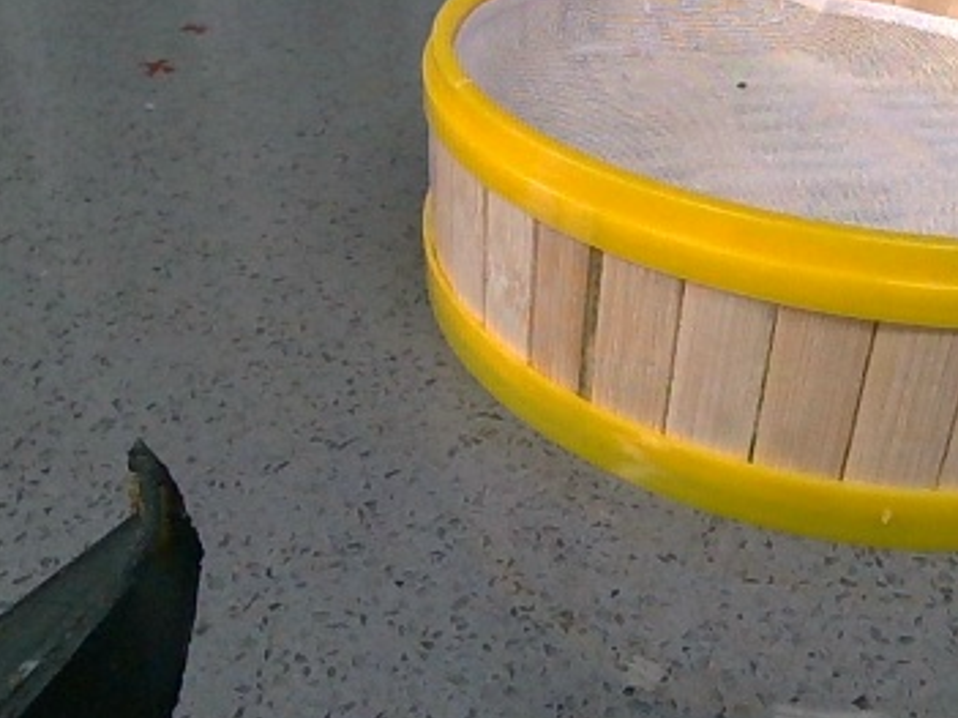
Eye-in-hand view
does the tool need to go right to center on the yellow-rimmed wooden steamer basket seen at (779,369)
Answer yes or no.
yes
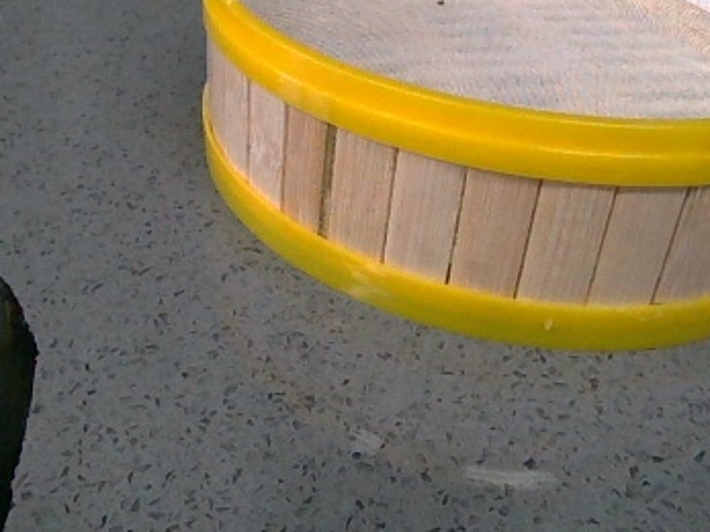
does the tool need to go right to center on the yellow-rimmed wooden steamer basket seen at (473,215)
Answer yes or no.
yes
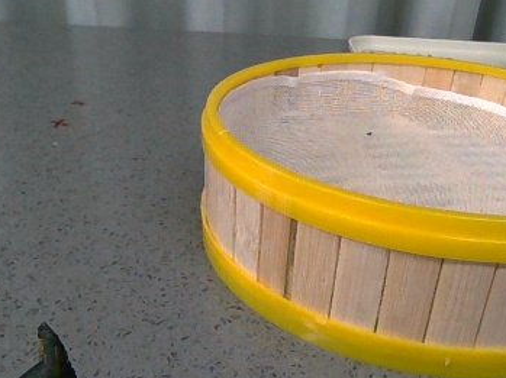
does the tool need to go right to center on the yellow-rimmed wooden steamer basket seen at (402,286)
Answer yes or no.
yes
